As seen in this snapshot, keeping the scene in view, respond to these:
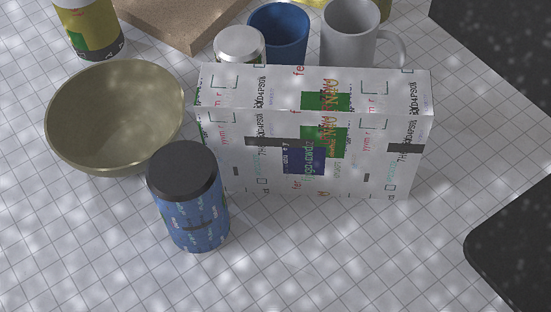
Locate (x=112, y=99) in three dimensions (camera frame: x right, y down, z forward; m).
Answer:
(-0.198, -0.069, 0.688)

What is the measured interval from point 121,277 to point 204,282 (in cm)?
8.6

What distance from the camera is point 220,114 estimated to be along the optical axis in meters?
0.514

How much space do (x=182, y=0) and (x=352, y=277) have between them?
43.7cm

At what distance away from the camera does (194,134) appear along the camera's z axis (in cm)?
68.0

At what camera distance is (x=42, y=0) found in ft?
2.678

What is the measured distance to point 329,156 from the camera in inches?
22.01

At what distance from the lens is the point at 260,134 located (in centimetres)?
53.5

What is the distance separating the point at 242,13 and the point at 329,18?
169 mm

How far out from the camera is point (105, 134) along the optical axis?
0.679m

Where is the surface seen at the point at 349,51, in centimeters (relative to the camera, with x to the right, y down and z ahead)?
(8.2, -11.7, 63.4)

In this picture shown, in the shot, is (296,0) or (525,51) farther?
(296,0)

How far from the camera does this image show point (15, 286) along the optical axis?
0.584 meters

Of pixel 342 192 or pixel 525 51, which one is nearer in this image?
pixel 525 51

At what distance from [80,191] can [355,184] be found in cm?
30.9

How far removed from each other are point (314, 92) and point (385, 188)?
0.153m

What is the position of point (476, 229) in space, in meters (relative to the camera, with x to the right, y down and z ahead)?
(0.209, 0.077, 0.589)

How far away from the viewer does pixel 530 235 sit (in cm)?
58.3

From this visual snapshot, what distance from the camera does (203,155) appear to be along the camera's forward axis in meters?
0.517

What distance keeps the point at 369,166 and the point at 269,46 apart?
0.169m

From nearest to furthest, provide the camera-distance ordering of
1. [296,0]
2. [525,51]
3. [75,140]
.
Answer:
[525,51] < [75,140] < [296,0]

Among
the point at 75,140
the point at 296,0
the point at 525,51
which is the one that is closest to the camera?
the point at 525,51

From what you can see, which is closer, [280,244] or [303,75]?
[303,75]
